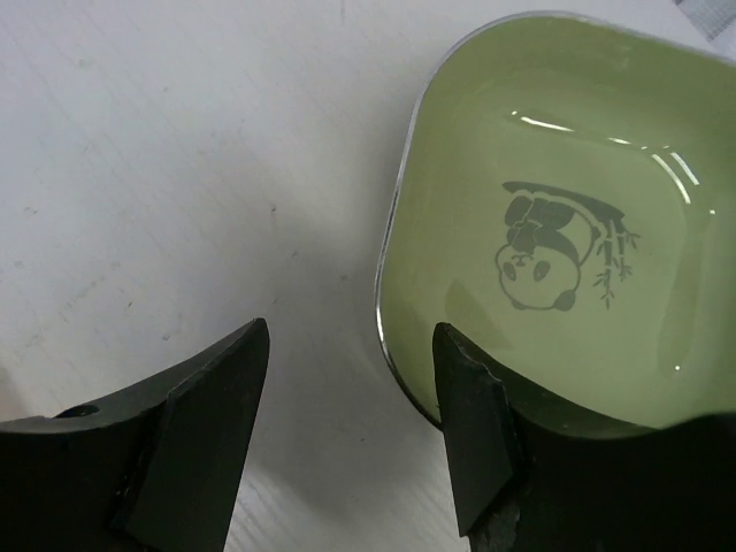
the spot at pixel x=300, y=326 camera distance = 17 centimetres
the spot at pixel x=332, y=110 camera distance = 18 centimetres
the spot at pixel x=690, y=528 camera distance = 4 centimetres
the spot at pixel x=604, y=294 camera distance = 17 centimetres
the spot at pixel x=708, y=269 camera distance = 17 centimetres
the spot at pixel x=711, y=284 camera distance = 17 centimetres
